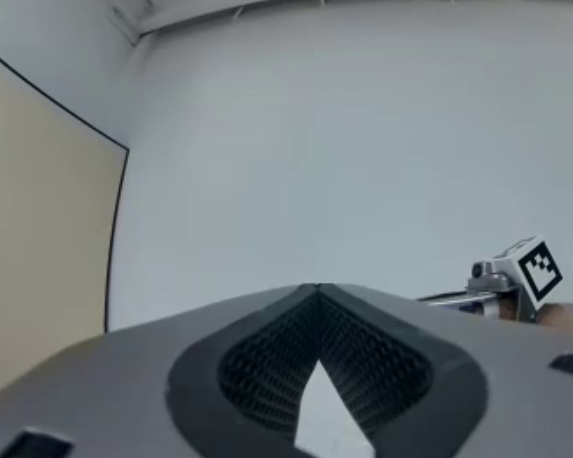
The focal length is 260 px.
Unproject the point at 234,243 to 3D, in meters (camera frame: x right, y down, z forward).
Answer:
(-0.192, 0.058, 1.006)

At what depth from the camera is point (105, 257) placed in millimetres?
1173

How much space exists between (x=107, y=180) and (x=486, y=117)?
68.25 inches

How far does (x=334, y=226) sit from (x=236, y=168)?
474 mm

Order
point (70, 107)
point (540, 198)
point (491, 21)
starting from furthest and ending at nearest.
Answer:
point (70, 107), point (491, 21), point (540, 198)

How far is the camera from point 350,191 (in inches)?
35.65

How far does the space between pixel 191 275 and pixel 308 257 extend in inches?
18.44

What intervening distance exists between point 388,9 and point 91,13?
1.897m

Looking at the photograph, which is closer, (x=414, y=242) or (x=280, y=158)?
(x=414, y=242)

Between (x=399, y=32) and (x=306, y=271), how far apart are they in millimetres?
1179

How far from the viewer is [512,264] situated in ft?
0.800

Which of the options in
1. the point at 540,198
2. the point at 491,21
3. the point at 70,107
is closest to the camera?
the point at 540,198

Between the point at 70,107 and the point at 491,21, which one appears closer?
the point at 491,21

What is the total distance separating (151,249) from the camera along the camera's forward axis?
3.696ft

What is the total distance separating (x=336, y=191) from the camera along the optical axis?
0.921 meters

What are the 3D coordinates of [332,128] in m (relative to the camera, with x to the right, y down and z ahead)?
(0.182, -0.394, 0.973)

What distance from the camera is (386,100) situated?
919 mm

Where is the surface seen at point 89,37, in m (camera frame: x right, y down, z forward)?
(-1.322, -1.118, 1.196)

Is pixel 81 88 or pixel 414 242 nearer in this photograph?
pixel 414 242

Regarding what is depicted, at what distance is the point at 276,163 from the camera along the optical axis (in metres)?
1.018

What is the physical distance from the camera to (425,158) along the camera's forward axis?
0.835 m

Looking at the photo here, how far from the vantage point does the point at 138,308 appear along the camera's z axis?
1.089 m

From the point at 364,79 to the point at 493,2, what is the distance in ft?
3.143
